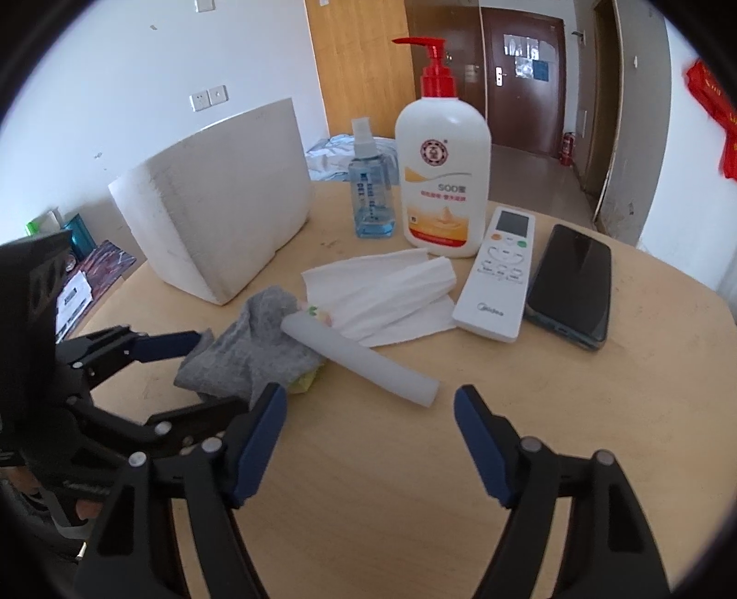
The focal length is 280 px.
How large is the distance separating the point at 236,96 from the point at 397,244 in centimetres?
126.8

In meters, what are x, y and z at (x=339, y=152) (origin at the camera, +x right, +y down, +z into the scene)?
(-0.164, -0.889, 1.369)

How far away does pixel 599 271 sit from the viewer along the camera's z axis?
20.5 cm

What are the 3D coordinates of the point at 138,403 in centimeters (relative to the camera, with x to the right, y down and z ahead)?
(-21.2, 8.3, 18.5)

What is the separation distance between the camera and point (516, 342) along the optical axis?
187 mm

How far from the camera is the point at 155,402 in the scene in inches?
7.32

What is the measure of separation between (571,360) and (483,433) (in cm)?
14.0

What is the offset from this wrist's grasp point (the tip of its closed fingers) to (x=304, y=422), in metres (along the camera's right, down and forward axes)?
(-0.042, 0.033, 0.039)

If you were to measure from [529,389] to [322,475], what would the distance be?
0.142m

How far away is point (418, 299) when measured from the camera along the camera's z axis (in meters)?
0.212

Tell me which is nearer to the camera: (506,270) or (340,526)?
(340,526)

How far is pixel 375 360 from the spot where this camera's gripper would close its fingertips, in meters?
0.044

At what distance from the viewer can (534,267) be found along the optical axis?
22.9cm

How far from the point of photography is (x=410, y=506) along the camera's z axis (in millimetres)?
126

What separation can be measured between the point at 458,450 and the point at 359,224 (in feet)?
0.777

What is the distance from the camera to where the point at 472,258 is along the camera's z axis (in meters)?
0.253

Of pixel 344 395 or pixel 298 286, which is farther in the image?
pixel 298 286

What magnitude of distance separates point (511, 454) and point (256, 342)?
161mm

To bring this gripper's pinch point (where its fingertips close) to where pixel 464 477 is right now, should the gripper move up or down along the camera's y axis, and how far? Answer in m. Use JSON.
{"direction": "down", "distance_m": 0.055}

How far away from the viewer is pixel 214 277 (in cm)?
23.2

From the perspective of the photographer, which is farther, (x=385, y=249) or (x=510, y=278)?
(x=385, y=249)

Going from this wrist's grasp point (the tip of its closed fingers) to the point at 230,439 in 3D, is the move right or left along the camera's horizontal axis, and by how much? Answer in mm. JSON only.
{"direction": "left", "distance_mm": 46}

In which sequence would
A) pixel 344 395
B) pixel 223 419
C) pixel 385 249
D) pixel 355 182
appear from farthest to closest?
pixel 385 249 > pixel 355 182 > pixel 344 395 > pixel 223 419

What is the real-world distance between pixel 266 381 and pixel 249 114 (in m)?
0.235

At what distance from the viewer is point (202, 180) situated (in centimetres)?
18.6

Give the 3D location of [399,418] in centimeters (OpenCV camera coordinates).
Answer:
(1.9, 6.3, 16.3)

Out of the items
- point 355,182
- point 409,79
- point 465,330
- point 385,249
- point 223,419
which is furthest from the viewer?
point 409,79
